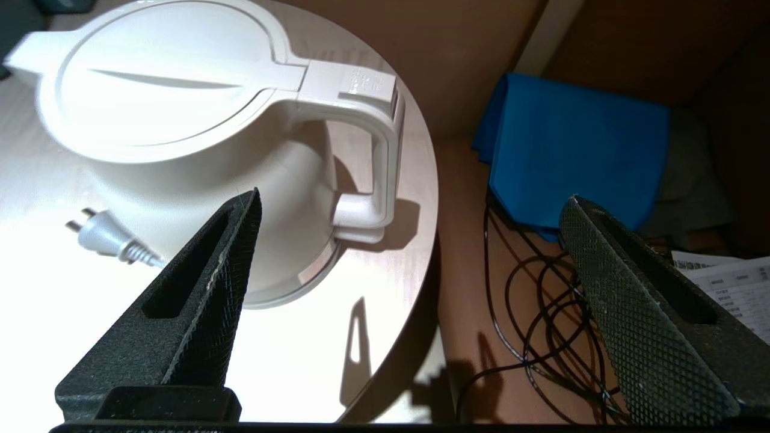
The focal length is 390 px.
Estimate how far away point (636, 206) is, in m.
0.635
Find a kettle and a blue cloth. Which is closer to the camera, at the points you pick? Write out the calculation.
Kettle: pixel (183, 98), depth ≈ 16.2 cm
Blue cloth: pixel (570, 140), depth ≈ 62.2 cm
Comparison: 16.2 < 62.2
Answer: kettle
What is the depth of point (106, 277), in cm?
32.0
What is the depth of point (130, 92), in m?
0.163
